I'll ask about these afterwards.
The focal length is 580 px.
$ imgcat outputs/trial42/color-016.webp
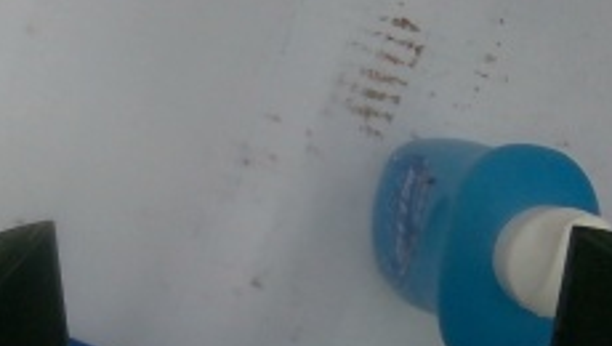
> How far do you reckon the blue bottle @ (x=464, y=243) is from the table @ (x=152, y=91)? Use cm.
22.5cm
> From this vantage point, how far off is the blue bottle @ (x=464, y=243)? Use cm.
19.8cm
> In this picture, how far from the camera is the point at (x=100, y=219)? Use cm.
35.3cm
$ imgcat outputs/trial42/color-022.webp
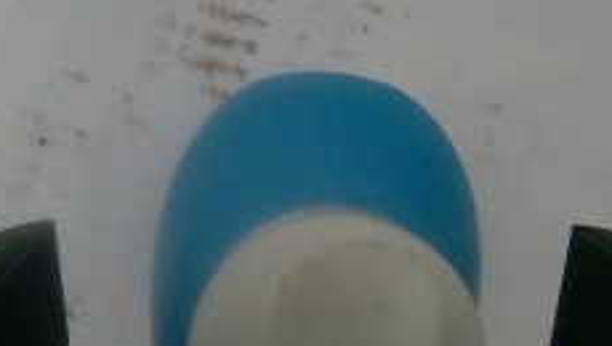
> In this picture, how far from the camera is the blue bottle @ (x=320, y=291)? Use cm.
5.3cm
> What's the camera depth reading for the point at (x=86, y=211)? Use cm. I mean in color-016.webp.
35.3cm
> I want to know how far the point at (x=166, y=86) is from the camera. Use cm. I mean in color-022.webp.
24.3cm
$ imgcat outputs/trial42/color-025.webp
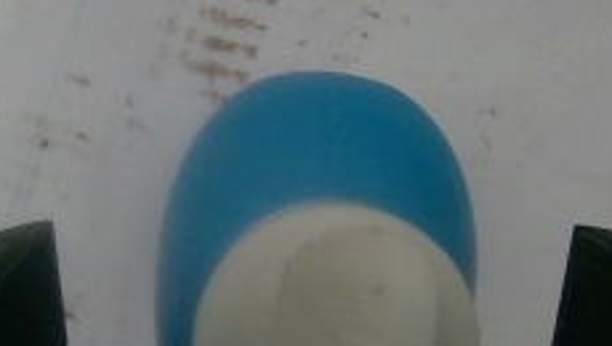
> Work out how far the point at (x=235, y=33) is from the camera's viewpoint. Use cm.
24.7cm
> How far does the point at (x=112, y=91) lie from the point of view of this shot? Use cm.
24.4cm
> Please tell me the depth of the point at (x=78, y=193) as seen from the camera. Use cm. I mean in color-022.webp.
24.3cm
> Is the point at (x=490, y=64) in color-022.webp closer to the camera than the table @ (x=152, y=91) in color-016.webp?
yes
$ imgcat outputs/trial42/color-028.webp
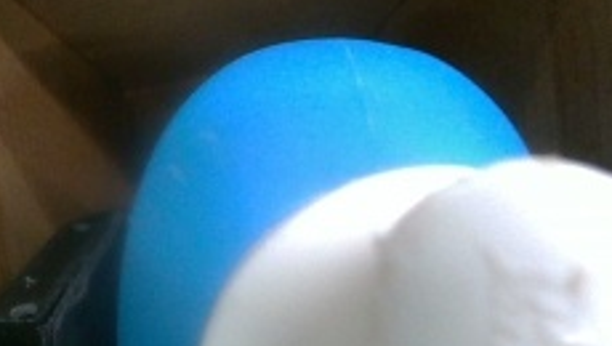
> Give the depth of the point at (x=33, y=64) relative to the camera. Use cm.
11.1cm
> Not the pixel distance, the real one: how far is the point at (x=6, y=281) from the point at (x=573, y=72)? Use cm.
9.0cm
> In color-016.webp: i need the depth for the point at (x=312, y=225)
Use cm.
36.0cm
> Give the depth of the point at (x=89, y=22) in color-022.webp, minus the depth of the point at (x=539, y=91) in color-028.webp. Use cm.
13.4cm
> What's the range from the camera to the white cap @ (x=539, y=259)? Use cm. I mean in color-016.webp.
17.0cm
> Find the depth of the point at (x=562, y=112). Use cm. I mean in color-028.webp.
9.7cm
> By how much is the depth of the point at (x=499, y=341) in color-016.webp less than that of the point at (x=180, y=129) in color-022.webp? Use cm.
4.4cm
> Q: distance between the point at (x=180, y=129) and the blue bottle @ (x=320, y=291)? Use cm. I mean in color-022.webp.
20.1cm
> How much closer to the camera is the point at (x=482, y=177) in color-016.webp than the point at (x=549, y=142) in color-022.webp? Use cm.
5.5cm
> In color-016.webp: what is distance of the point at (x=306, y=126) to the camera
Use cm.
35.7cm
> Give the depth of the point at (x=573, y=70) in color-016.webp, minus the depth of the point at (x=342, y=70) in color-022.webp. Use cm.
11.6cm
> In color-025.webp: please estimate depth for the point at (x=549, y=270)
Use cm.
26.3cm
